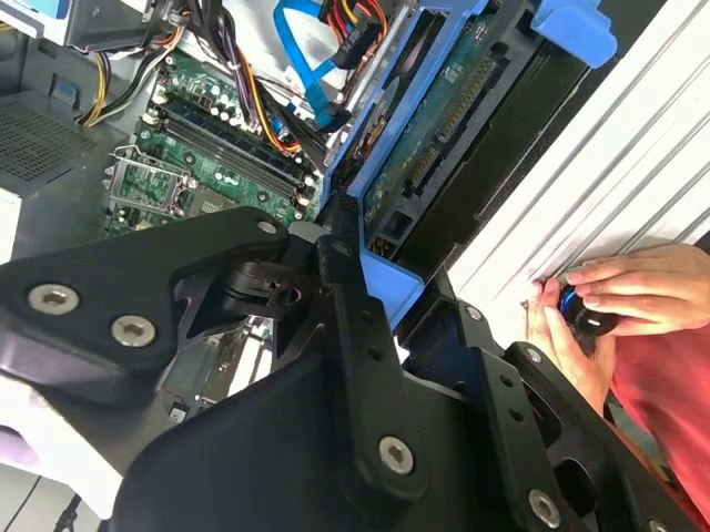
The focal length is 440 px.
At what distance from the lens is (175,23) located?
1.067 ft

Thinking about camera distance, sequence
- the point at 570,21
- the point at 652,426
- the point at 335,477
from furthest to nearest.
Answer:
1. the point at 652,426
2. the point at 570,21
3. the point at 335,477

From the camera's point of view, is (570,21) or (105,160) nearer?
(570,21)

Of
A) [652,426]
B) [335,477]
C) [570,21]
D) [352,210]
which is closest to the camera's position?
[335,477]

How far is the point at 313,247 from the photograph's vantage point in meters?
0.117

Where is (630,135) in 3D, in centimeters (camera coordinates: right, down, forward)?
(25.9, -12.0, 40.6)

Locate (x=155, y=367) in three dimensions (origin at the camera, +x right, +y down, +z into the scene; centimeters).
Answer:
(-2.9, 1.5, 6.4)

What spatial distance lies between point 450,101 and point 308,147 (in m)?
0.238

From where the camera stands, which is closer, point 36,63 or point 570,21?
point 570,21

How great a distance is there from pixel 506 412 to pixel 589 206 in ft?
1.404

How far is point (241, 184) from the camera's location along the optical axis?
1.380 feet

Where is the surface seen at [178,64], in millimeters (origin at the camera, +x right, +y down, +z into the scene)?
(-148, -168, 368)

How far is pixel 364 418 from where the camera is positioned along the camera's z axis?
66mm

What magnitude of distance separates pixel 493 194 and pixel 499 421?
58mm

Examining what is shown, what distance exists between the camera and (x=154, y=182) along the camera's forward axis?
421mm

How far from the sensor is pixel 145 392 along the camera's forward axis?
0.066 meters

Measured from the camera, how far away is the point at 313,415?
72mm

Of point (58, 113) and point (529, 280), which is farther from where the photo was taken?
point (529, 280)

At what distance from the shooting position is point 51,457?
63 mm

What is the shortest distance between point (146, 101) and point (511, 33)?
38.1 centimetres

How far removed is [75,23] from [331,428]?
266mm

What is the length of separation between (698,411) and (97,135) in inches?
30.79

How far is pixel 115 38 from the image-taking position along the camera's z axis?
0.271 m
